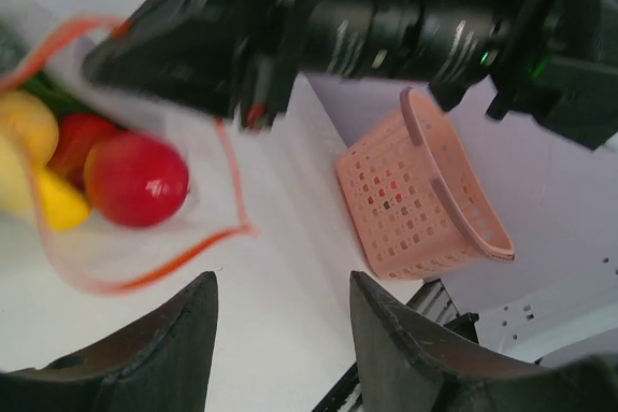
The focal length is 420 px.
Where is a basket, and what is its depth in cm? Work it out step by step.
Location: (426, 218)
Opposite edges: (376, 127), (449, 270)
Span in the image = sqrt((449 - 376)^2 + (270 - 127)^2) = 161 px
Actual span: about 24.6 cm
Depth = focal length * actual span / span in the image = 420 * 24.6 / 161 = 64.2 cm
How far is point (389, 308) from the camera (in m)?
0.11
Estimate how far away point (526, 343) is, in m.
0.43
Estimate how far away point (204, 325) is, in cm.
12.5
